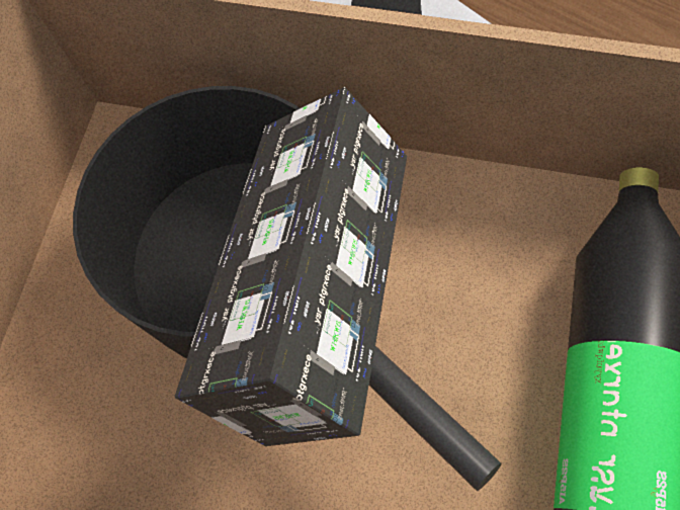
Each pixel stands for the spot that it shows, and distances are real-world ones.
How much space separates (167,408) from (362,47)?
324mm

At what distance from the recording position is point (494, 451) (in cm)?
52.9

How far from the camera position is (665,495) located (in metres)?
0.431

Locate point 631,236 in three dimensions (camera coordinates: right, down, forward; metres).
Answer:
(0.216, -0.014, 0.500)

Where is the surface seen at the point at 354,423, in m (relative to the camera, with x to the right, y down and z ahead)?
(0.008, 0.087, 0.355)

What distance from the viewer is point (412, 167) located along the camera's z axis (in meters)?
0.626

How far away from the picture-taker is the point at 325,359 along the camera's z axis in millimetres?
349

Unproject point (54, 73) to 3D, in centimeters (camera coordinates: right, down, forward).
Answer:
(-24.6, -15.6, 59.6)

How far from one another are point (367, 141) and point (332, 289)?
4.47 inches

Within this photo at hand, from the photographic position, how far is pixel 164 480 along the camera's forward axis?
0.538m

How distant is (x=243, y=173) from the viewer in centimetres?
63.0

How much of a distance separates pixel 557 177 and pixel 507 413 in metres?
0.218

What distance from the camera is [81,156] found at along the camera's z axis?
25.69 inches

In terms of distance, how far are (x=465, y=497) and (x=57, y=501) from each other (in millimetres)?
316

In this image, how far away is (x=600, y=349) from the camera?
1.564 feet

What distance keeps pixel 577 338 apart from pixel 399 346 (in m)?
0.143

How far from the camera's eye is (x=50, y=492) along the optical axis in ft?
1.774

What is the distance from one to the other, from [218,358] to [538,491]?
29.8 centimetres
